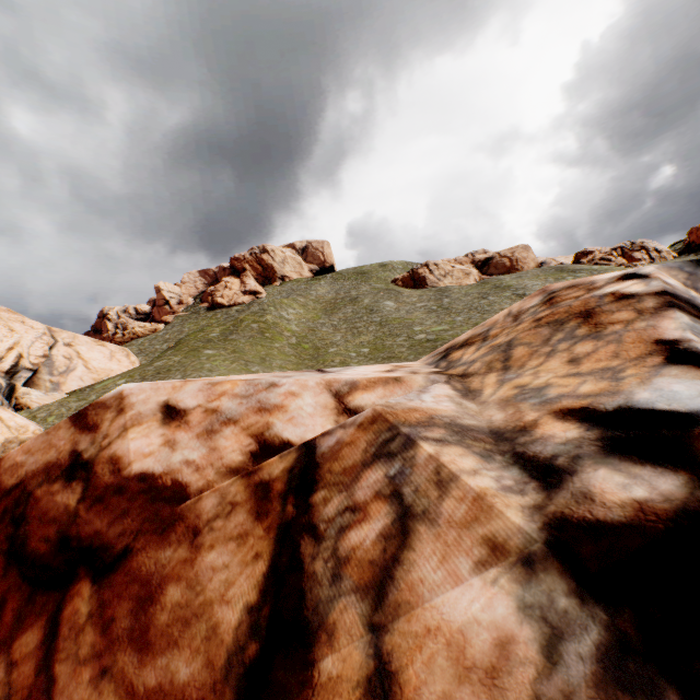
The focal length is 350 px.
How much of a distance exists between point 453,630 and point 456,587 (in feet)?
0.81

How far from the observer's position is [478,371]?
4.61 m

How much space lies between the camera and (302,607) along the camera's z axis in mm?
2623

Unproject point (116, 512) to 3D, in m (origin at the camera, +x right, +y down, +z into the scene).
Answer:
(-2.49, 1.73, 3.73)

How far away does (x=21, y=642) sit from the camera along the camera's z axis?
11.4ft

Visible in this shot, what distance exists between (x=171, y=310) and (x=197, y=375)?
205 ft

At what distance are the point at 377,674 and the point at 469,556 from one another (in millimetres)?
870

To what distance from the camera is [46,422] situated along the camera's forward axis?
22.2 metres

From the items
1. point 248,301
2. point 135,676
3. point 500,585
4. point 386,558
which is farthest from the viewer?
point 248,301

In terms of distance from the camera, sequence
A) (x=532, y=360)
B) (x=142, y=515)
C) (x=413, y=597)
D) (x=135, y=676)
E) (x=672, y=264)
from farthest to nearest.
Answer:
1. (x=672, y=264)
2. (x=532, y=360)
3. (x=142, y=515)
4. (x=135, y=676)
5. (x=413, y=597)

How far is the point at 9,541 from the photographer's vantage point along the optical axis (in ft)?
13.0

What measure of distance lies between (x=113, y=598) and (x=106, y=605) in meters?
0.08

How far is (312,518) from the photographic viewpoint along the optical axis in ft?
9.97

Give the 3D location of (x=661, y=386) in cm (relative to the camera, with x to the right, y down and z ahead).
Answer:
(255, 30, 287)

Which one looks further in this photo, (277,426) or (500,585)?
(277,426)

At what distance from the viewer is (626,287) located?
4.54 m

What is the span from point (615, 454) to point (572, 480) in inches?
14.5

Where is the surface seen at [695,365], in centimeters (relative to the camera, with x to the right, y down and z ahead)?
(287, 13, 291)

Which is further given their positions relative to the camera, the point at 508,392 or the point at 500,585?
the point at 508,392

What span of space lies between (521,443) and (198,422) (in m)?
3.60

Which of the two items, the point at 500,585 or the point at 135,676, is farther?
the point at 135,676

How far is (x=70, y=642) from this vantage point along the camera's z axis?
10.6 ft

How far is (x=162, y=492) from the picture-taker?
150 inches
